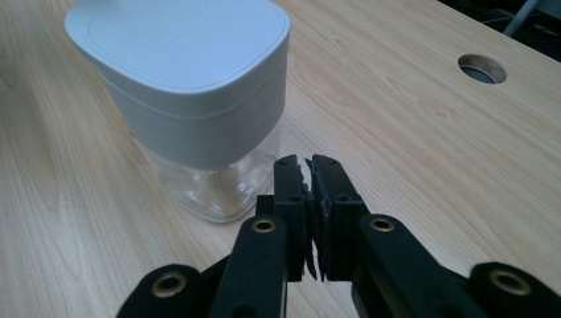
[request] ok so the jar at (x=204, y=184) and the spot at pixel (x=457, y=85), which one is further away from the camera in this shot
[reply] the spot at pixel (x=457, y=85)
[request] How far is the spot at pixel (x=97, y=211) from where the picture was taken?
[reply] 7.5 inches
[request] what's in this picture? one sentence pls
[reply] A clear container with a pale grey lid stands on a light wood-grain table, with a black two-fingered gripper in front of it and a round hole in the tabletop off to the right.
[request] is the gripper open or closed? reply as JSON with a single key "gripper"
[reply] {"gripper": "closed"}
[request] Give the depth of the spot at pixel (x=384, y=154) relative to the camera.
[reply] 9.1 inches
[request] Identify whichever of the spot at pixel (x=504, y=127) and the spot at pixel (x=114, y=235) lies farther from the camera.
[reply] the spot at pixel (x=504, y=127)
